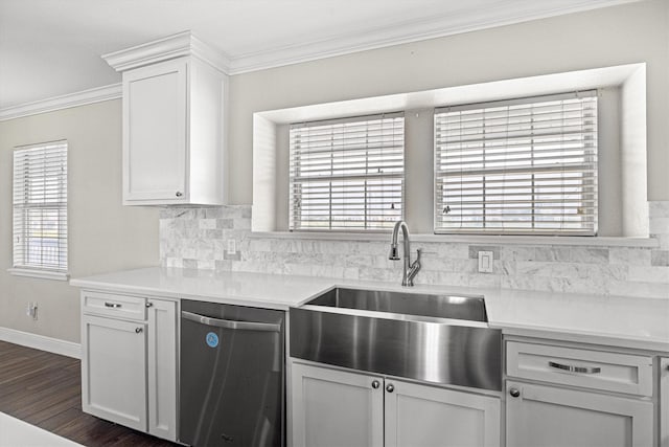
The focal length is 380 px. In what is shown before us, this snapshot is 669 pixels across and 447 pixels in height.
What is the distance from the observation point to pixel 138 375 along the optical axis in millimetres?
2160

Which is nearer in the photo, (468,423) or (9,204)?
(468,423)

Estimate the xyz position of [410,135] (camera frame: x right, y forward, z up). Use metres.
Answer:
(0.49, 2.49, 0.57)

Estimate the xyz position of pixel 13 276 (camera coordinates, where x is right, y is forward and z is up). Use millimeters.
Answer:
(-3361, 4008, -557)

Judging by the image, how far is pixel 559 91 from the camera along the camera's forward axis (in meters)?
2.14

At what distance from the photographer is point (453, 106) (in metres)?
2.38

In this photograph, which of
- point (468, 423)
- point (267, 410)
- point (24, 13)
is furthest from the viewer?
point (24, 13)

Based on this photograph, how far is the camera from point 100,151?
3424mm

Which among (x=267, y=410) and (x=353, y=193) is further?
(x=353, y=193)

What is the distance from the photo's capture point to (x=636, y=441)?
1298 mm

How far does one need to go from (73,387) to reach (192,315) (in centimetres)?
177

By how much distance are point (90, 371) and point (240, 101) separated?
2011 millimetres

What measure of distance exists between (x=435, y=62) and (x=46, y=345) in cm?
426

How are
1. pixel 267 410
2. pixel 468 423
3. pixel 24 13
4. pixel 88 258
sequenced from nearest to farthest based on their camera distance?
pixel 468 423 < pixel 267 410 < pixel 24 13 < pixel 88 258

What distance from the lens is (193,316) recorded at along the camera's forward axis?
1.99 m

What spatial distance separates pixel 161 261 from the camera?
10.2 ft

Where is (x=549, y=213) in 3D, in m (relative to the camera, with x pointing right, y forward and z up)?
(1.21, 2.15, 0.06)

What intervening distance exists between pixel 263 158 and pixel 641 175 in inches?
86.9

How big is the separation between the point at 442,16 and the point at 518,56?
471 millimetres

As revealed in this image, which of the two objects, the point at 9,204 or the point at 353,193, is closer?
the point at 353,193

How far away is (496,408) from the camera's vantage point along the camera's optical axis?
4.77 ft

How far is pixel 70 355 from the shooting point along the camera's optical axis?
3.57 m

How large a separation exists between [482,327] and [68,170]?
386 centimetres
